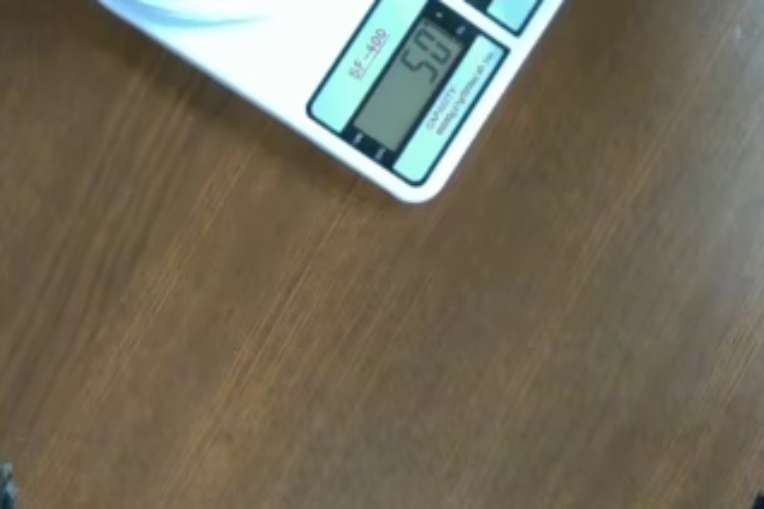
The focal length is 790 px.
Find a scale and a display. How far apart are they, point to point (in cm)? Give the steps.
Scale: pixel (367, 20), depth ≈ 30.9 cm
Display: pixel (430, 49), depth ≈ 31.2 cm
Offset across the image ≈ 2.7 cm
Depth offset = 31.2 - 30.9 = 0.3 cm
Distance = sqrt(offset across the image^2 + depth offset^2) = sqrt(2.7^2 + 0.3^2) = 2.7 cm
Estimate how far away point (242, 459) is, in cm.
32.1
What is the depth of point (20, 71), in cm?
32.9
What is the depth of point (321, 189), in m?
0.327
